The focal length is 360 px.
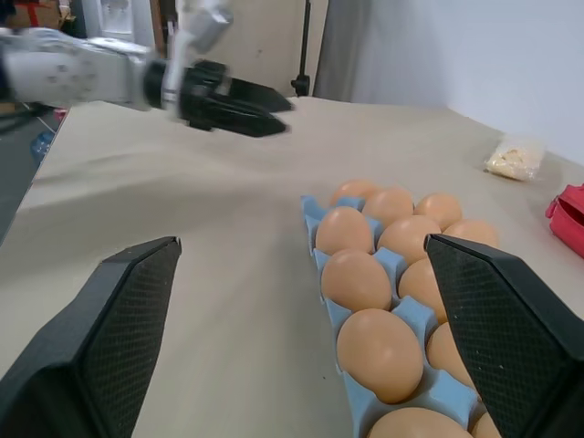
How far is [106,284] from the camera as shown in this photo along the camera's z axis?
0.07m

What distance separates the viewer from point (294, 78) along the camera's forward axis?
1012mm

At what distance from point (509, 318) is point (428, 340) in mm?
145

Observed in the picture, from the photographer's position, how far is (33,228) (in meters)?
0.29

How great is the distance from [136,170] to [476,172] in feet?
1.51

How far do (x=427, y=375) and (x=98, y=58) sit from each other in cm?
33.8

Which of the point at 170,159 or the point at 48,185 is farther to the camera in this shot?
the point at 170,159

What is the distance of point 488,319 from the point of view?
0.07m

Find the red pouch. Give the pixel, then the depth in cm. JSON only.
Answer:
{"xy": [570, 218], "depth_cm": 36.7}

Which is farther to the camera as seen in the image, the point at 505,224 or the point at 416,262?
the point at 505,224

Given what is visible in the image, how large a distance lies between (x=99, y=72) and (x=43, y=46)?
42 millimetres

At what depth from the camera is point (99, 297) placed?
67 mm

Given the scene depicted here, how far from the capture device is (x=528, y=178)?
1.687 ft

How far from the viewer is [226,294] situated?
0.814 feet

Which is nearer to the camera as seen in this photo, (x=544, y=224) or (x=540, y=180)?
(x=544, y=224)

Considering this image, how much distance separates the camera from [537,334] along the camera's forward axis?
6.1 centimetres

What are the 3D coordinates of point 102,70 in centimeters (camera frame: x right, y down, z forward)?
(-15.9, -12.7, 30.8)

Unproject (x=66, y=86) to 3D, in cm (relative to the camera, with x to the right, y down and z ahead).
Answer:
(-18.8, -11.1, 30.3)
